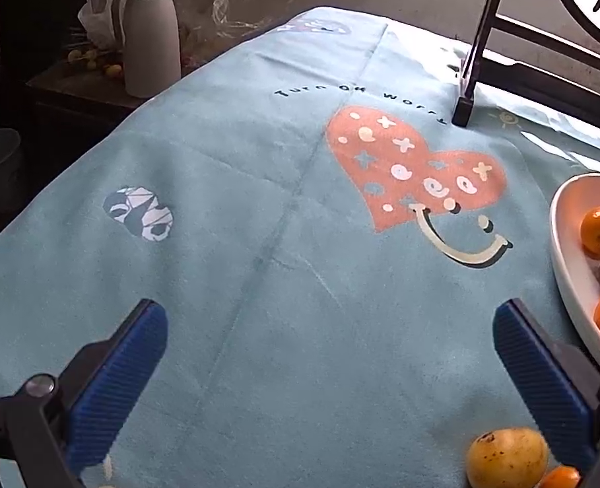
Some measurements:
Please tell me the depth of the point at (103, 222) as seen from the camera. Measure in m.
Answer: 0.228m
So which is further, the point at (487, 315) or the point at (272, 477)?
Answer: the point at (487, 315)
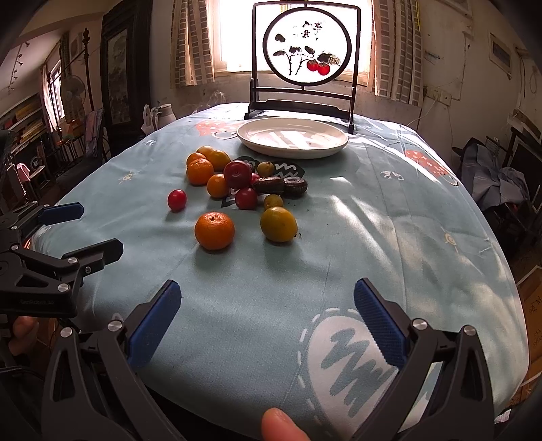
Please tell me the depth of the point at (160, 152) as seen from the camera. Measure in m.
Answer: 0.442m
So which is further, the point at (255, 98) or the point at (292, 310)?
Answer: the point at (255, 98)
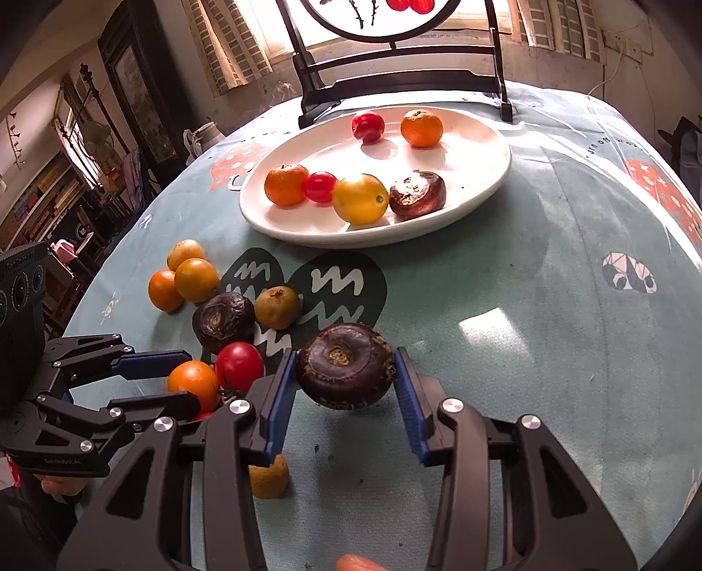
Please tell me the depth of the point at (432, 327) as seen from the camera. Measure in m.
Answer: 0.139m
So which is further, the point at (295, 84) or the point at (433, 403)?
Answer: the point at (295, 84)
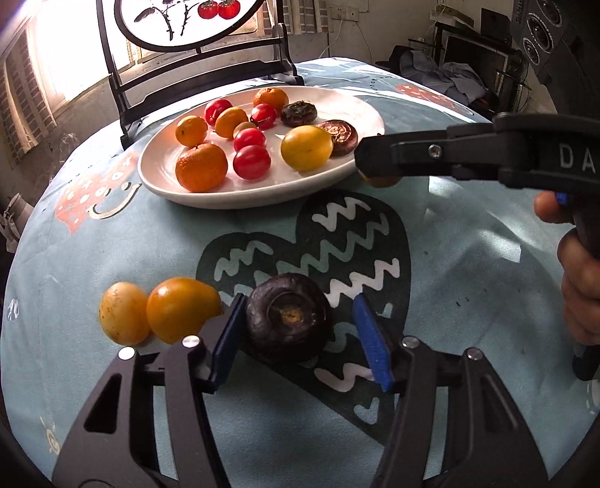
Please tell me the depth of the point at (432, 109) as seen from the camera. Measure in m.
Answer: 0.286m
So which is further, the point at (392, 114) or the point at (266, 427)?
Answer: the point at (392, 114)
